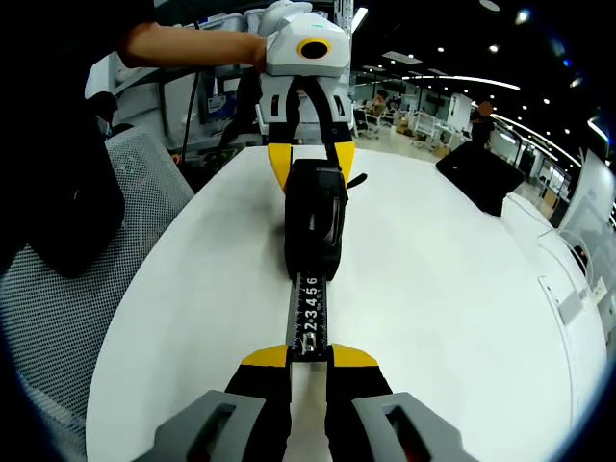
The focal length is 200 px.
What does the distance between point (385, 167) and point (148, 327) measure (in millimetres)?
478

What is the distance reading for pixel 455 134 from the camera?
2.93 metres

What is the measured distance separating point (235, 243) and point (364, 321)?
0.15 m

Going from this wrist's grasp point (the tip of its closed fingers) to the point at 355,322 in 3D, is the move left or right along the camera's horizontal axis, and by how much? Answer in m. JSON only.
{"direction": "right", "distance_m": 0.031}

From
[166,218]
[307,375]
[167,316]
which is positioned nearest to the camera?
[307,375]

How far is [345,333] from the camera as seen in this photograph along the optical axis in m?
0.14

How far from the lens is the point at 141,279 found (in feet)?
0.53

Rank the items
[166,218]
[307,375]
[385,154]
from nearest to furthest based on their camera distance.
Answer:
1. [307,375]
2. [166,218]
3. [385,154]

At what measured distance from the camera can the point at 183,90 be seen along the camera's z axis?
1411mm

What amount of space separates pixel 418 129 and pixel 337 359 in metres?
4.86

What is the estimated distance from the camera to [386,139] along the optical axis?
11.571 feet

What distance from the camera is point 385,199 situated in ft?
0.96

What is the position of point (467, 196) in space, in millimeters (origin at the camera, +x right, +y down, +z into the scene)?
(353, -108, 350)

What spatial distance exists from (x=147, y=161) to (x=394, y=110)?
5.73m

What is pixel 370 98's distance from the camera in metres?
4.21

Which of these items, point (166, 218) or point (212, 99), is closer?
point (166, 218)

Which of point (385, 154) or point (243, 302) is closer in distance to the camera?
point (243, 302)

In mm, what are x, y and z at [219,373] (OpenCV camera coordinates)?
(-63, 90, 111)

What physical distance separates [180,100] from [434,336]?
8.424ft

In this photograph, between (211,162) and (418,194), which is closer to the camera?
(418,194)

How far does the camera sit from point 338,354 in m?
0.09

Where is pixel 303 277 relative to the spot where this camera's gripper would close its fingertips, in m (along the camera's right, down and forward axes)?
(-0.009, -0.035, 0.035)

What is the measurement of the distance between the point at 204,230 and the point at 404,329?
237 millimetres

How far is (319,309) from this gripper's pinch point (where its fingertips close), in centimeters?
2.1

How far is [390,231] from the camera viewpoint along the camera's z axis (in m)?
0.24

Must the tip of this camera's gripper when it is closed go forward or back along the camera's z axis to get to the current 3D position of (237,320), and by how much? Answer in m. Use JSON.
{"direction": "forward", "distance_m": 0.020}

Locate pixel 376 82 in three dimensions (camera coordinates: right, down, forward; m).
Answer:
(1.749, -4.271, 3.884)
